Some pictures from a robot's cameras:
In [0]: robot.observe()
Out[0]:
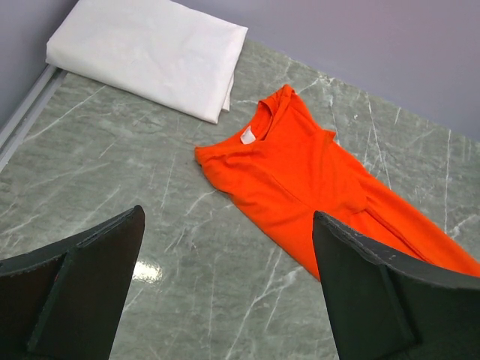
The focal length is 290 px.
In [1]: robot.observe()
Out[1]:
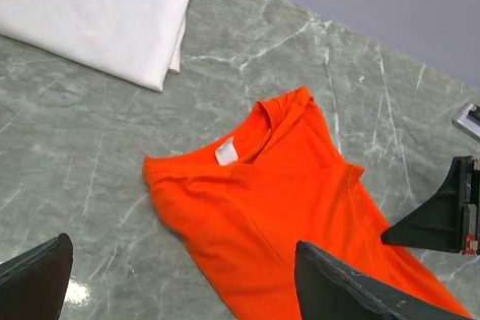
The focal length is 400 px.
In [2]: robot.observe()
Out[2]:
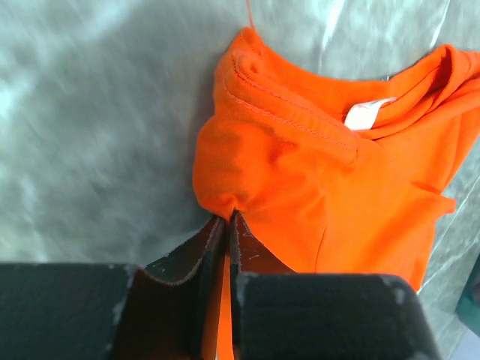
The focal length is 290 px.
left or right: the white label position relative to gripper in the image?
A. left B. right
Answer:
B. right
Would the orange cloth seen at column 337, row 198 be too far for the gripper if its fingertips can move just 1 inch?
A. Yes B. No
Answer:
A. Yes
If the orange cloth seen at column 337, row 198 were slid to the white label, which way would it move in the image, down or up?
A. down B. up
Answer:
B. up
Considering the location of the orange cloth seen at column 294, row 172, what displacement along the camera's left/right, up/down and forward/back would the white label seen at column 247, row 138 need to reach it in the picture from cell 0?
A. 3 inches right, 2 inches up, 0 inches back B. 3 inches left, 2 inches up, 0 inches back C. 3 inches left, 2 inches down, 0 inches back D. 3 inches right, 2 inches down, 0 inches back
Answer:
D. 3 inches right, 2 inches down, 0 inches back
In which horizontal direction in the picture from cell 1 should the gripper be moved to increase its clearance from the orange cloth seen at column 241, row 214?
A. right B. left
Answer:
B. left
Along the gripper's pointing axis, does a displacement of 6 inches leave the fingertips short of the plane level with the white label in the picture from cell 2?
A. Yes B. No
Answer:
B. No
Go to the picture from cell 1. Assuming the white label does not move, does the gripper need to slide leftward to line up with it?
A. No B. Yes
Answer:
A. No
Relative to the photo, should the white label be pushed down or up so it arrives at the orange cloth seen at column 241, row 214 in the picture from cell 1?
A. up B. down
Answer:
B. down
